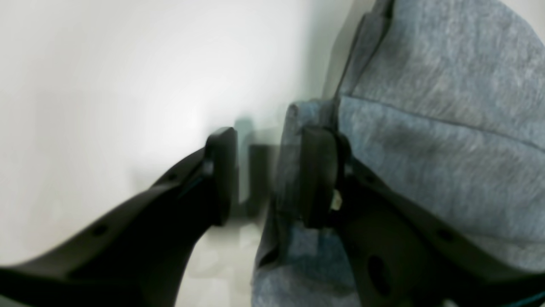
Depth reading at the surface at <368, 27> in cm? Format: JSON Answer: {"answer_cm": 11.1}
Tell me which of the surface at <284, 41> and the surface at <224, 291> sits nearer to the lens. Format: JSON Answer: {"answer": "surface at <284, 41>"}
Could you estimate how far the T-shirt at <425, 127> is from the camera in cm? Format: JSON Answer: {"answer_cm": 11.8}
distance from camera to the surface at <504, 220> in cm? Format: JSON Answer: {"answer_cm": 12.7}
